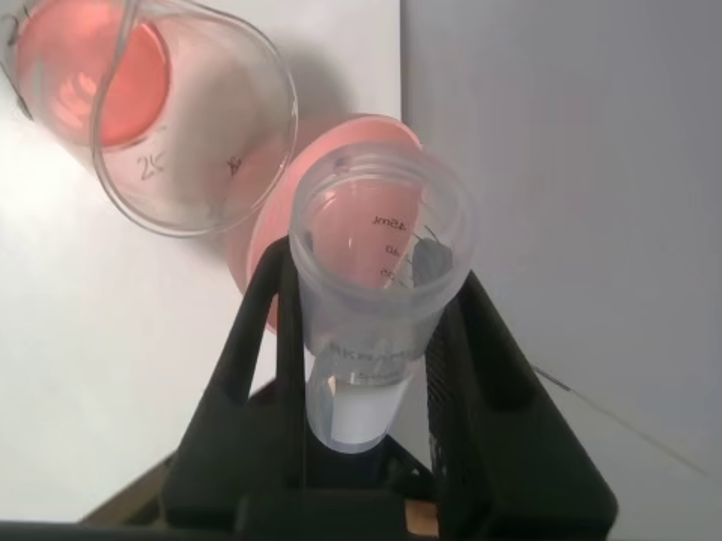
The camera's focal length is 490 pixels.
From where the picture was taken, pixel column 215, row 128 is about 28.6 centimetres away.
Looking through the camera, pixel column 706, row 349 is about 32.2 centimetres away.
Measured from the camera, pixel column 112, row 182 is 24.9 centimetres away.
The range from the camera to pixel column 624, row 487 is 44.6 centimetres.
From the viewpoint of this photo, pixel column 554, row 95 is 30.4 centimetres away.
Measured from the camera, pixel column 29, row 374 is 26.7 centimetres away.
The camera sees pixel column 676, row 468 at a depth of 39.1 centimetres.
